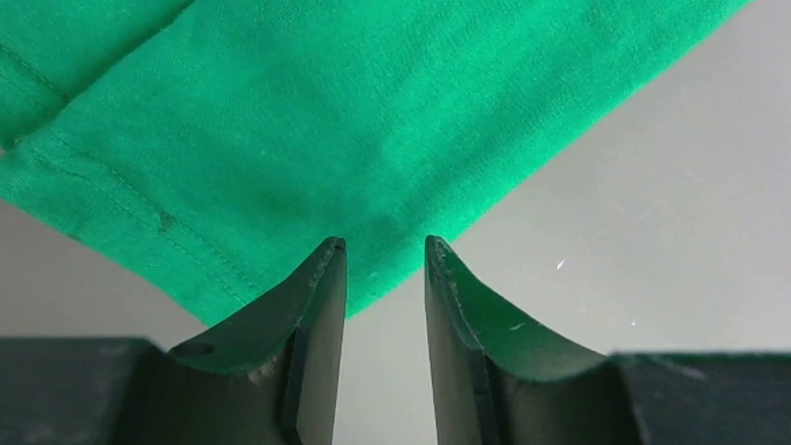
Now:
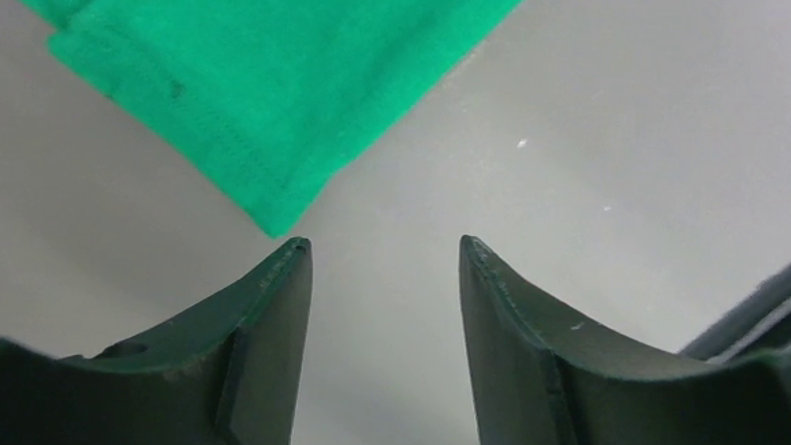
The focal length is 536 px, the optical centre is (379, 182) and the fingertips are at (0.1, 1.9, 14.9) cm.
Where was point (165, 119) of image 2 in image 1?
[148, 256]
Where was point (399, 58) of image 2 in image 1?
[449, 186]
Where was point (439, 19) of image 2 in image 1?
[501, 145]
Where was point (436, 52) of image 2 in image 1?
[494, 181]
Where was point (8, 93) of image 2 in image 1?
out of view
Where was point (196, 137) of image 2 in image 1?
[186, 275]
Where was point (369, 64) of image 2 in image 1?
[413, 193]
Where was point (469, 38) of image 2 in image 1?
[531, 167]
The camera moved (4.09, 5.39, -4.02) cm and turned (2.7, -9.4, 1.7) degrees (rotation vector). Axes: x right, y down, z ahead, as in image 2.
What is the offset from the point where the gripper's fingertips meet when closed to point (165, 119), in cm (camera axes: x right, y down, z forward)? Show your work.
Same point in image 1: (148, 256)
Lens distortion: small
With the camera's turn undone = (148, 256) rotated by (-2.7, 9.4, -1.7) degrees = (247, 283)
Disparity in y = 283 - 119 = 164 px
Pixels from centre = 283 - 182 = 101 px
Depth = (focal length * move down - pixels from centre * move ahead) / disparity = (536 * 5.39 - 101 * (-4.02)) / 164 = (2889.04 - (-406.02)) / 164 = 3295.06 / 164 = 20.1 cm
Right of the camera = (x - centre x) * depth / focal length = (165 - 379) * 20.1 / 536 = -8.0 cm
Down from the camera = (y - centre y) * depth / focal length = (119 - 182) * 20.1 / 536 = -2.4 cm
Offset = (right, down, depth) - fingertips = (-8.0, -2.4, 20.1) - (0.1, 1.9, 14.9) = (-8.1, -4.3, 5.2) cm
Between the fingers? no
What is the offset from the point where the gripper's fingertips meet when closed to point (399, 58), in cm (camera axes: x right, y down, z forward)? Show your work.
Same point in image 1: (449, 186)
Lens distortion: small
With the camera's turn undone = (449, 186) rotated by (-2.7, 9.4, -1.7) degrees = (542, 208)
Disparity in y = 208 - 58 = 150 px
Pixels from centre = 208 - 182 = 26 px
Depth = (focal length * move down - pixels from centre * move ahead) / disparity = (536 * 5.39 - 26 * (-4.02)) / 150 = (2889.04 - (-104.52)) / 150 = 2993.56 / 150 = 20.0 cm
Right of the camera = (x - centre x) * depth / focal length = (399 - 379) * 20.0 / 536 = 0.7 cm
Down from the camera = (y - centre y) * depth / focal length = (58 - 182) * 20.0 / 536 = -4.6 cm
Offset = (right, down, depth) - fingertips = (0.7, -4.6, 20.0) - (0.1, 1.9, 14.9) = (0.6, -6.5, 5.1) cm
Between the fingers? no
